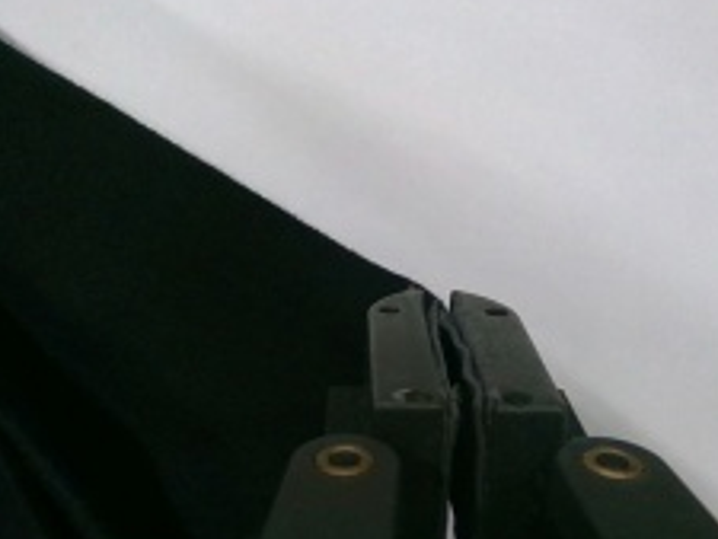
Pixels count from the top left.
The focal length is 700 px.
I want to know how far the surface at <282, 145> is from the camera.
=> It's 197 mm away.
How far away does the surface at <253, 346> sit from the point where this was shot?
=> Somewhere near 166 mm.
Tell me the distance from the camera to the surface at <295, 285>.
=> 171 mm.
